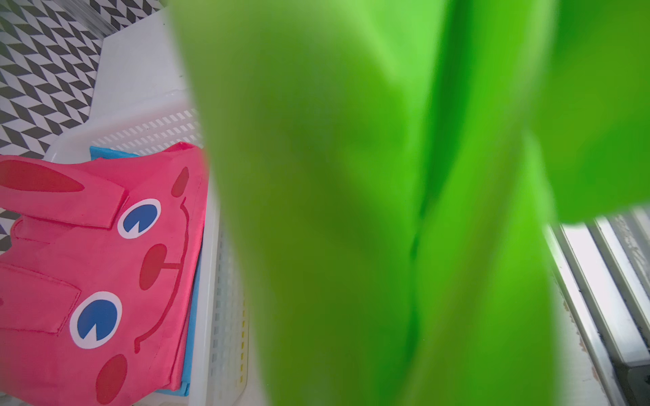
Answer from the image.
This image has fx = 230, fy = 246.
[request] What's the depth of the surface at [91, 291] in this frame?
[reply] 214 mm
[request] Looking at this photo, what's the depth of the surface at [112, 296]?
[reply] 208 mm
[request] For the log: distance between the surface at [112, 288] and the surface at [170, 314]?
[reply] 71 mm
